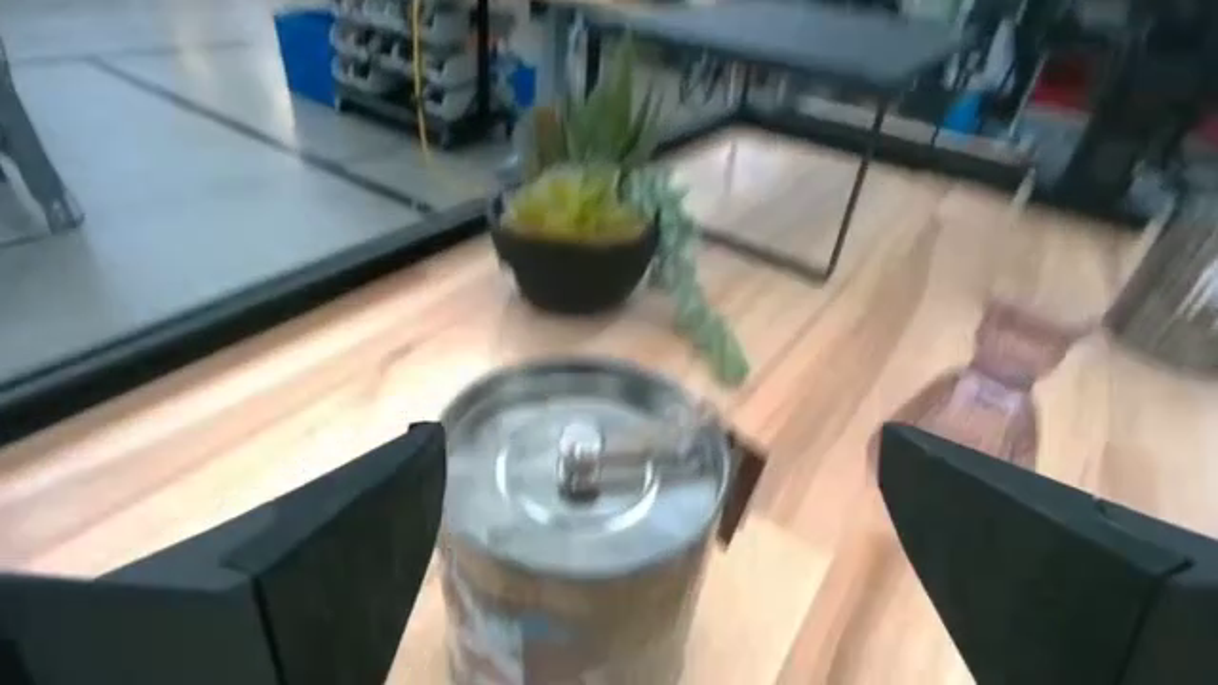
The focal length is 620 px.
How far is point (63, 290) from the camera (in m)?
1.828
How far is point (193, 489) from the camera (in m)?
0.242
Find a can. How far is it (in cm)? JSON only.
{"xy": [590, 455], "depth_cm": 16.0}
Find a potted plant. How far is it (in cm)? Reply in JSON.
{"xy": [594, 225], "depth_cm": 32.3}
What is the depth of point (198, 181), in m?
2.542
